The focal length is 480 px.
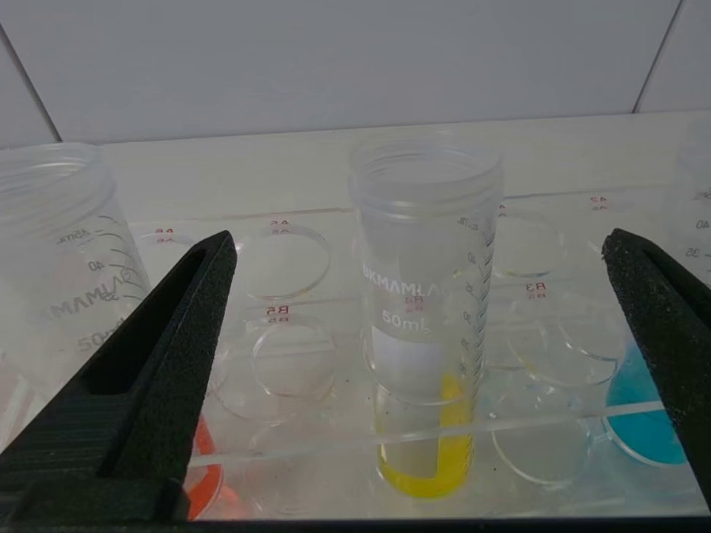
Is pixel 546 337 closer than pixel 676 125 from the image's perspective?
Yes

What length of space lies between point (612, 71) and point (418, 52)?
12.8 cm

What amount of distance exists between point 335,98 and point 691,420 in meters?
0.270

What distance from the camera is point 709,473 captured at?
77 millimetres

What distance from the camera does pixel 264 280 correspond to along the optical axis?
235 millimetres

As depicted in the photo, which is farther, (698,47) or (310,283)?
(698,47)

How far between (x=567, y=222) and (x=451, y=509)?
16.7 centimetres

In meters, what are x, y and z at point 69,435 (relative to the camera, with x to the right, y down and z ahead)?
(-0.040, 0.024, 0.069)

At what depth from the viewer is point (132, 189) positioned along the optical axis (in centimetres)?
28.8

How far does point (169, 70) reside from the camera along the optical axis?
0.943 feet

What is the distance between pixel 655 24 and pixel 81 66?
0.342 m

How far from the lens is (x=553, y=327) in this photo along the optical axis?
0.685 ft

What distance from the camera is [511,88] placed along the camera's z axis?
303 mm

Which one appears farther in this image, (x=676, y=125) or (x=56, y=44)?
(x=676, y=125)

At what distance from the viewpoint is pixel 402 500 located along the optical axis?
160mm

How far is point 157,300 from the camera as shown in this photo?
95 millimetres

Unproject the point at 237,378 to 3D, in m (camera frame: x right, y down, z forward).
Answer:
(-0.048, 0.045, 0.197)
